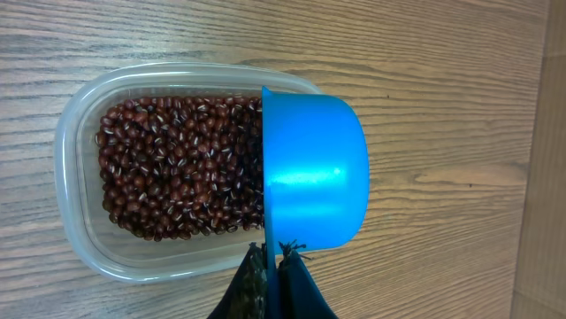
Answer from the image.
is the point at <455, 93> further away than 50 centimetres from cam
no
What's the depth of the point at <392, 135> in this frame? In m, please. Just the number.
0.315
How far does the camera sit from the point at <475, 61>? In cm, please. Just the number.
36.0
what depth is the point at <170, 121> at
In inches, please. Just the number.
7.1
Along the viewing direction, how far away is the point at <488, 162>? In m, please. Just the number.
0.400
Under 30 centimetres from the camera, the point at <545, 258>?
no
